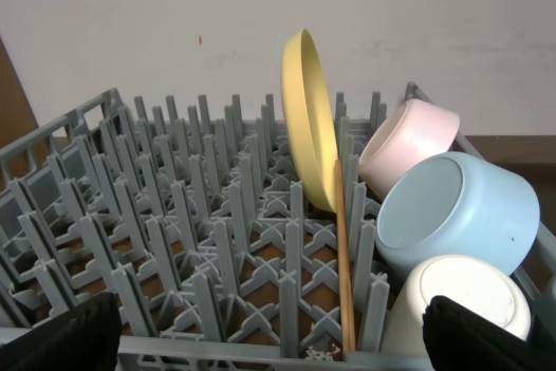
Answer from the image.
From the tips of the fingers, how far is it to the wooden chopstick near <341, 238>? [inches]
8 in

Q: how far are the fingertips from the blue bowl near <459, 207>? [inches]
7 in

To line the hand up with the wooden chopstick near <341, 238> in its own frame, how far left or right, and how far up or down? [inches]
2 in right and 4 in down

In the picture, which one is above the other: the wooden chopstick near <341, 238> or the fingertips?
the wooden chopstick near <341, 238>

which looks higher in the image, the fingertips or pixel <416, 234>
pixel <416, 234>

